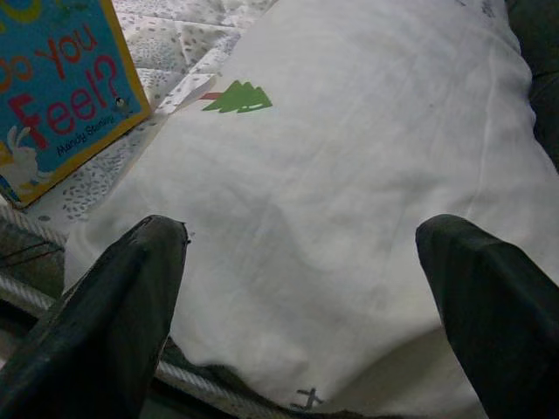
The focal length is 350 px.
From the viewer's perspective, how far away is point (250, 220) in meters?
0.219

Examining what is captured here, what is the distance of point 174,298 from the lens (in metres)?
0.094

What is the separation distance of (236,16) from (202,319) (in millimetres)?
491

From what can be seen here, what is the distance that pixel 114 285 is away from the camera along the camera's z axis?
0.064 meters

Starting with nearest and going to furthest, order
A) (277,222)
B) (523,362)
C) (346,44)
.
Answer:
(523,362) < (277,222) < (346,44)

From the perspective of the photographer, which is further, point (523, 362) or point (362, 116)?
point (362, 116)

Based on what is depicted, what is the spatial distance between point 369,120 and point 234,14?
0.421m

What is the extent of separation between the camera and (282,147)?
22.8cm

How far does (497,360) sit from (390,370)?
14.3cm

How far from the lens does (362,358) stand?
0.649ft

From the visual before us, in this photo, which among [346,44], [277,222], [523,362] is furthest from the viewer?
[346,44]

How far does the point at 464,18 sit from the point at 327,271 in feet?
0.933

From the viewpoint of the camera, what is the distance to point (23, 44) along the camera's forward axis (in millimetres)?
260

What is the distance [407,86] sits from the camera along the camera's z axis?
25.2 cm

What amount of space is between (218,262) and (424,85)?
0.191m

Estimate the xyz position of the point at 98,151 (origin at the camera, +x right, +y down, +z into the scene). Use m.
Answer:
(-0.180, -0.054, 0.351)

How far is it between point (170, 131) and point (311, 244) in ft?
0.418

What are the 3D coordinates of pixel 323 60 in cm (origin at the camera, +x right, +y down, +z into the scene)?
(3.3, -10.9, 26.6)

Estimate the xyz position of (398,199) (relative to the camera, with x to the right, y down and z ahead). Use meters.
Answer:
(0.069, -0.004, 0.209)

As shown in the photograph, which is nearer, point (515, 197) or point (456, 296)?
point (456, 296)

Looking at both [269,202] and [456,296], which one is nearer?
[456,296]

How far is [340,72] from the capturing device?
0.842 feet

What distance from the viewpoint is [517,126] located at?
10.55 inches
